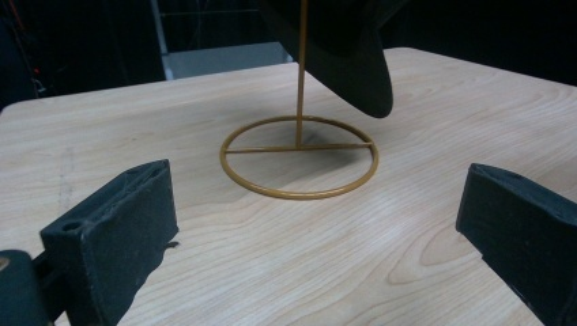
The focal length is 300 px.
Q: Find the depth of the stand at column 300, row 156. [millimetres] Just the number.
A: 297
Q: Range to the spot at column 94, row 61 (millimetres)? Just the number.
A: 1526
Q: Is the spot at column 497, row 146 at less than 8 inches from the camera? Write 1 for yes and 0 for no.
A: 0
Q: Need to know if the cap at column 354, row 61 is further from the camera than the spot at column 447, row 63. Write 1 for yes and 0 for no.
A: 0
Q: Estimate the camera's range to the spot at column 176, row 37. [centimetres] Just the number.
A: 165.3
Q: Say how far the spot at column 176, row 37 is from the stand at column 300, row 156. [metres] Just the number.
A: 1.659
